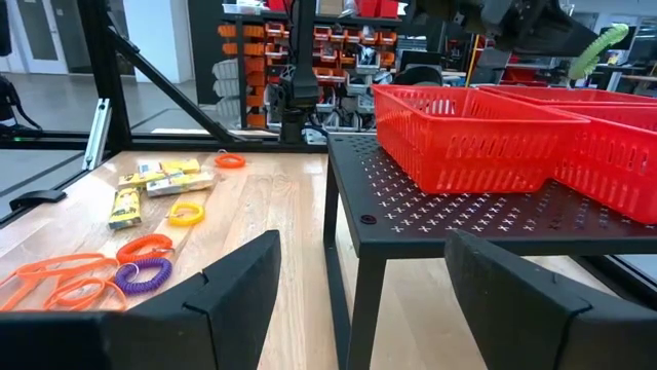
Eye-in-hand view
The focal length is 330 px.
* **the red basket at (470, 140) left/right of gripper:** right
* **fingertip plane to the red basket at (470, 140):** 10.9 cm
